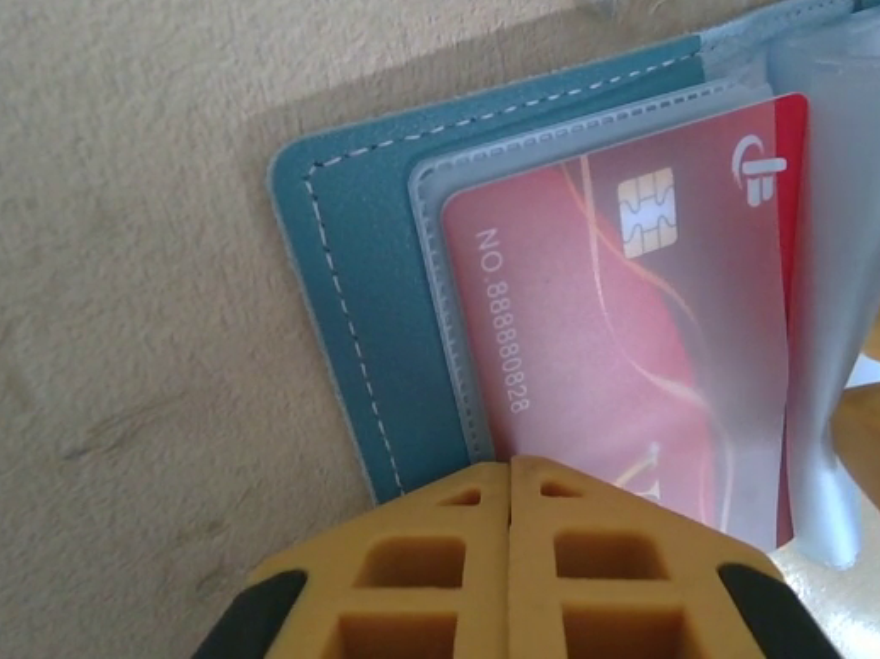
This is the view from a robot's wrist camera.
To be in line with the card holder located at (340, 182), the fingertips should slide 19 millimetres left.
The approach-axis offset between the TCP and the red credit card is 10 millimetres.
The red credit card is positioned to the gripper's right.
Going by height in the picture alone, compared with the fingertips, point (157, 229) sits higher.
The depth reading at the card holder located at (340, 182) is 74 millimetres.
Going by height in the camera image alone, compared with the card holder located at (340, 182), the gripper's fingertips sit lower.
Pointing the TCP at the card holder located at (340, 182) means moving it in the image up.
